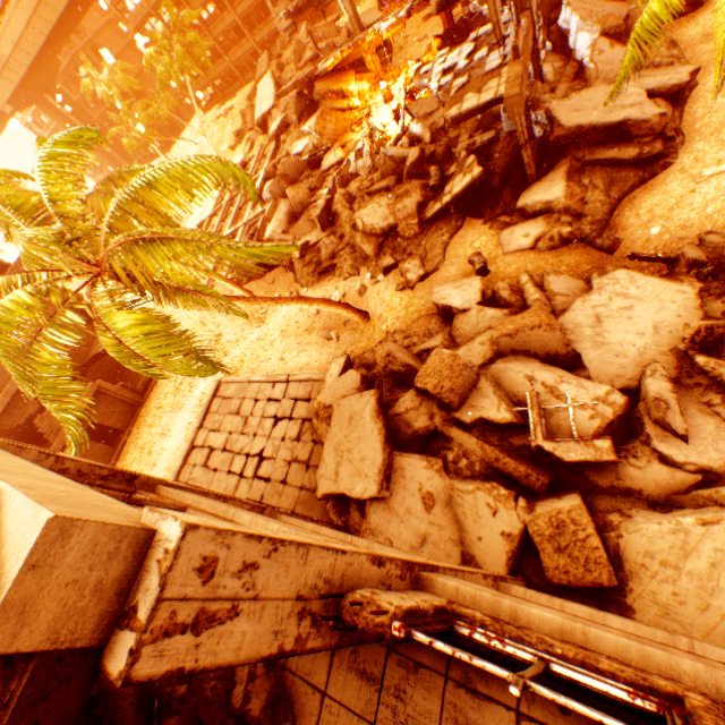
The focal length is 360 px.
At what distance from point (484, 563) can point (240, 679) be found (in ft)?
19.4

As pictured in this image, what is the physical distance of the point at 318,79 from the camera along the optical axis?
2386cm

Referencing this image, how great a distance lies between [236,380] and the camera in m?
17.9

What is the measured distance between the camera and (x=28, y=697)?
134cm

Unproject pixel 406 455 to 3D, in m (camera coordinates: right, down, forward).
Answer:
(1.12, 2.40, 9.30)

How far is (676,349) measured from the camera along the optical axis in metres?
8.27

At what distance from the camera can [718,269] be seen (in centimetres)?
973

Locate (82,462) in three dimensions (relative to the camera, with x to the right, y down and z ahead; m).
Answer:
(-4.20, 1.50, 5.43)

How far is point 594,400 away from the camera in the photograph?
7.67 metres

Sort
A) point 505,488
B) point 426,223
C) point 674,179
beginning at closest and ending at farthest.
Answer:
point 505,488
point 674,179
point 426,223

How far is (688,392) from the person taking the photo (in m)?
7.73

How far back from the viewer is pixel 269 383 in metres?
16.5

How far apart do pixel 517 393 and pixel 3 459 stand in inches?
342

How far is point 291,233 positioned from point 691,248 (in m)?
18.8

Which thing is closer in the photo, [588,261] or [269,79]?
[588,261]

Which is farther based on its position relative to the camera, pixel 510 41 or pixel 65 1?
pixel 65 1

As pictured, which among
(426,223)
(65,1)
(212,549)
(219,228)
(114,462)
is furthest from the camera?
(65,1)

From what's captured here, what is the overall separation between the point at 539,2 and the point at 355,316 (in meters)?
15.7

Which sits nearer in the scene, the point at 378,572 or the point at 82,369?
the point at 378,572

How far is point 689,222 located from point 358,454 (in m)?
11.8

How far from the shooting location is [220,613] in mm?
1743

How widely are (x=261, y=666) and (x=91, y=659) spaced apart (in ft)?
9.44

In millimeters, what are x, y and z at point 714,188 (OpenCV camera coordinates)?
(10241, -5063, 10555)
